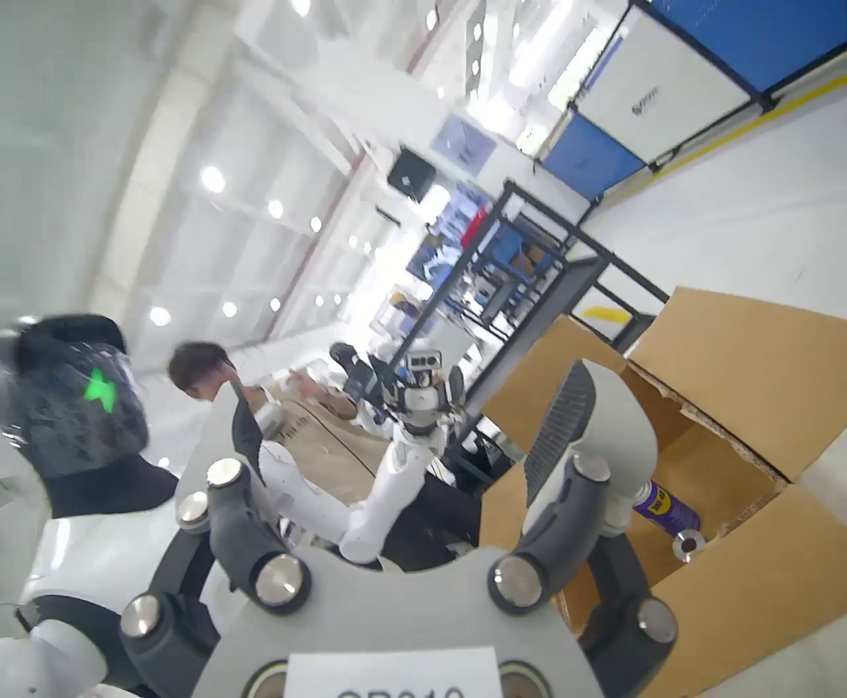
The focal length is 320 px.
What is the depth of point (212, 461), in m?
0.083
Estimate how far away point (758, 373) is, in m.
0.263
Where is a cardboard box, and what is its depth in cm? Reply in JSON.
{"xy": [739, 386], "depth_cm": 27.5}
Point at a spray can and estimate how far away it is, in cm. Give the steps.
Pixel: (654, 502)
Endpoints: (658, 524), (677, 498)
Span in the image = sqrt((677 - 658)**2 + (524 - 498)**2) = 32 px
Physical span ~ 4.0 cm
Depth = focal length * physical span / span in the image = 320 * 4.0 / 32 = 40.0 cm
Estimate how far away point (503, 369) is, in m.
1.041
